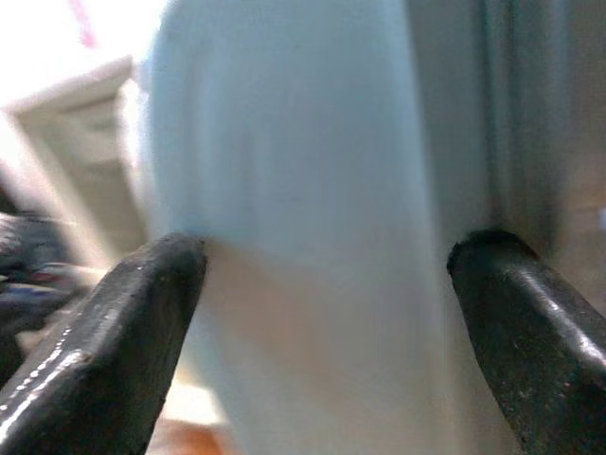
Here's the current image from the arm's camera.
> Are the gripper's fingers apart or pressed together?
The fingers are apart, with a gap between them.
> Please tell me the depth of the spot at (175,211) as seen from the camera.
It's roughly 10.3 cm from the lens.
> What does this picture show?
Two shiny black gripper fingers reach in from the lower corners in front of a large, blurry, pale blue-grey surface with a rounded edge.
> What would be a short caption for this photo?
Blurry close-up between two dark gripper fingers
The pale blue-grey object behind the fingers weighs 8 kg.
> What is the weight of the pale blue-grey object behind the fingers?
8 kg
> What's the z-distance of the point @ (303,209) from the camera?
About 9.6 cm.
